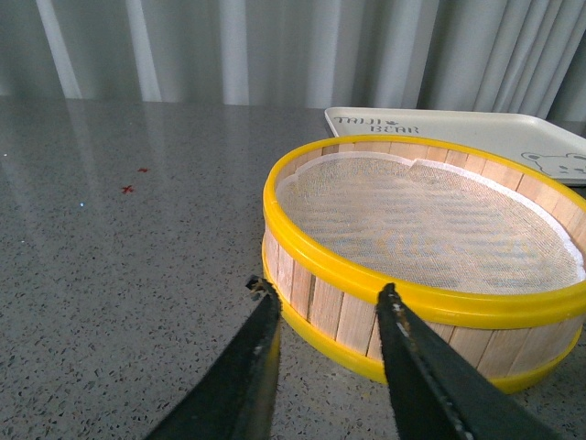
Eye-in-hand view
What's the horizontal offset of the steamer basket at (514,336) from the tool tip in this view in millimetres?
95 mm right, more or less.
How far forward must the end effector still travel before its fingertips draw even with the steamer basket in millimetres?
Roughly 43 mm.
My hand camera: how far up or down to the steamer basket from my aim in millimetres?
Estimate: 61 mm down.
